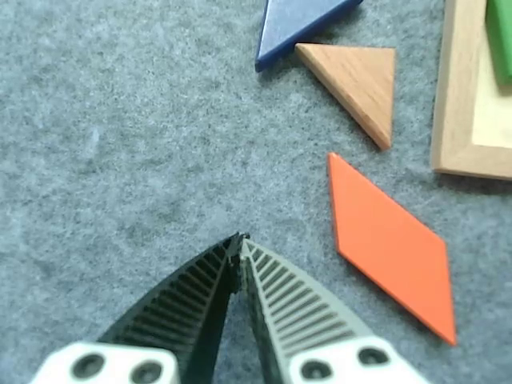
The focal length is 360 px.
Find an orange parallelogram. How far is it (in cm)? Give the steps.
Position in the image: (392, 248)
Opposite edges: (368, 277), (417, 218)
Apparent size = √((417 - 368)² + (277 - 218)²) = 77 px
Actual size ≈ 2.5 cm
Distance = focal length · actual size / apparent size = 360 · 2.5 / 77 = 11.7 cm
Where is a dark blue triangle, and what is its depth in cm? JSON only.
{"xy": [299, 20], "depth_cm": 12.5}
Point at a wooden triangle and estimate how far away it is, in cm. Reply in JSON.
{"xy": [356, 75], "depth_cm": 12.4}
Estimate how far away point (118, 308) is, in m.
0.133
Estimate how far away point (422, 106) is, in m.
0.131
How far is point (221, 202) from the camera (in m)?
0.133
